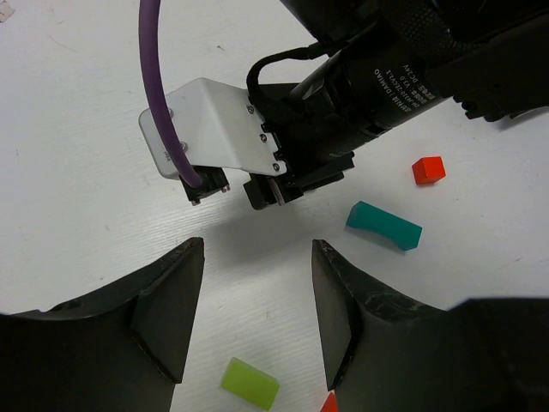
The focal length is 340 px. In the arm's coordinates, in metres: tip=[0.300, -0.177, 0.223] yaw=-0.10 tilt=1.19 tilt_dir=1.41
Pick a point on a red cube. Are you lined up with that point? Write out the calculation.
Red cube: at (427, 169)
Where the gripper would land, going straight down: (235, 286)
Gap right in the image ≈ 0.215 m
Gap up in the image ≈ 0.131 m
Image right, in the arm's axes = (cos(yaw), sin(yaw)) = (cos(-0.10), sin(-0.10)) = (0.995, -0.100)
Image up, in the arm's axes = (-sin(yaw), cos(yaw)) = (0.100, 0.995)
Move = gap right * image right + gap up * image up = 0.215 * (0.995, -0.100) + 0.131 * (0.100, 0.995) = (0.227, 0.109) m
Target = tip + move = (0.300, -0.177) + (0.227, 0.109) = (0.527, -0.068) m
Distance to move = sqrt(0.227^2 + 0.109^2) = 0.252 m
Lined up (within 0.02 m)? 0.252 >= 0.02, so no
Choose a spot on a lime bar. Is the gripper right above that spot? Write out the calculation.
Lime bar: at (244, 381)
Where the gripper would land, going straight down: (235, 286)
Gap right in the image ≈ 0.011 m
Gap up in the image ≈ -0.088 m
Image right, in the arm's axes = (cos(yaw), sin(yaw)) = (cos(-0.10), sin(-0.10)) = (0.995, -0.100)
Image up, in the arm's axes = (-sin(yaw), cos(yaw)) = (0.100, 0.995)
Move = gap right * image right + gap up * image up = 0.011 * (0.995, -0.100) + (-0.088) * (0.100, 0.995) = (0.002, -0.089) m
Target = tip + move = (0.300, -0.177) + (0.002, -0.089) = (0.302, -0.266) m
Distance to move = sqrt(0.002^2 + (-0.089)^2) = 0.089 m
Lined up (within 0.02 m)? 0.089 >= 0.02, so no
